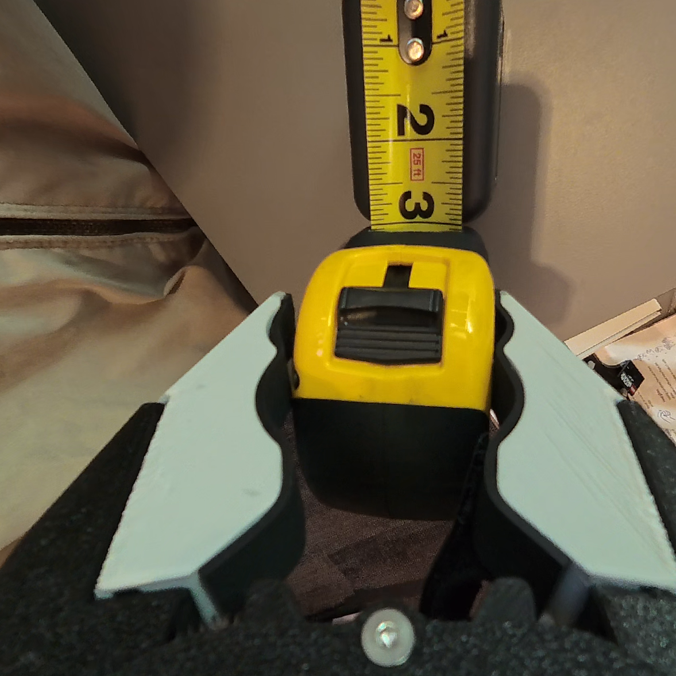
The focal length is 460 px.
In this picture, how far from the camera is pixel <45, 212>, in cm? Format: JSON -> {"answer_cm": 21.8}
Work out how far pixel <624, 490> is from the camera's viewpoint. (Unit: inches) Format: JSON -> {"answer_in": 2.7}
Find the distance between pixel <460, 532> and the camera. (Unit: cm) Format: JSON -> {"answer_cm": 9.6}
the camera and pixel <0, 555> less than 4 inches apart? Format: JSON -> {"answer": false}
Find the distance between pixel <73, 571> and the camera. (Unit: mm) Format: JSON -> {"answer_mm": 67}
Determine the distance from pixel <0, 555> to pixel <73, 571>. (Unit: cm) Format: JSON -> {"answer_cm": 19.5}
